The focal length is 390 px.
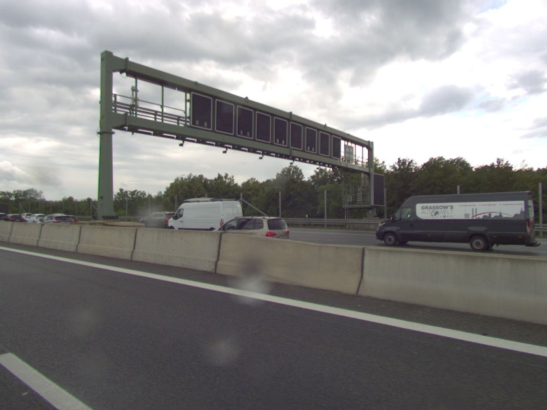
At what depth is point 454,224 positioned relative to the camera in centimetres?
1879

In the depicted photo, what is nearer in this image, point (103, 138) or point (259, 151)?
point (103, 138)

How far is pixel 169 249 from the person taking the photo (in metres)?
9.94

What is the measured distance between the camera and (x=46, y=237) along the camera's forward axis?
1483 cm

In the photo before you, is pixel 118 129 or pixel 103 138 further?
pixel 118 129

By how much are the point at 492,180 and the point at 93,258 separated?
6738 cm

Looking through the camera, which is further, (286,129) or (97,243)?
(286,129)

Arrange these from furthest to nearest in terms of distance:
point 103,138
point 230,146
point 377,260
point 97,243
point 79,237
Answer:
point 230,146
point 103,138
point 79,237
point 97,243
point 377,260

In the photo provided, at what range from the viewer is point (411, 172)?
225ft

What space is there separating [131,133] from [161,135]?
1.53m

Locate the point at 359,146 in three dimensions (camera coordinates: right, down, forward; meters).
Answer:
(8.07, -5.38, 37.08)

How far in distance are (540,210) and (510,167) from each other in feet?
182

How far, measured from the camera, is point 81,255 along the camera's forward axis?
1260cm

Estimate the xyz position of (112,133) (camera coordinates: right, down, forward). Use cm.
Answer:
(-713, -307, 1697)

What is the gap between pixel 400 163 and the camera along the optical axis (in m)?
68.7

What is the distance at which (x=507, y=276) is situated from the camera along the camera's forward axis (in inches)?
213

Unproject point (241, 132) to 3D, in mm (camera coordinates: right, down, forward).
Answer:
(-1979, -4339, 23871)

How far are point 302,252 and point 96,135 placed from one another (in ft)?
43.1

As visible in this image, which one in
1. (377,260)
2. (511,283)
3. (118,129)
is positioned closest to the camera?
(511,283)

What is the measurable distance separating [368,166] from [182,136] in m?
23.0

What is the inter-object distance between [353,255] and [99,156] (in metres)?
13.9

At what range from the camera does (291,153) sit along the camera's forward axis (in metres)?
27.6

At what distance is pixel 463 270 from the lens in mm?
5768
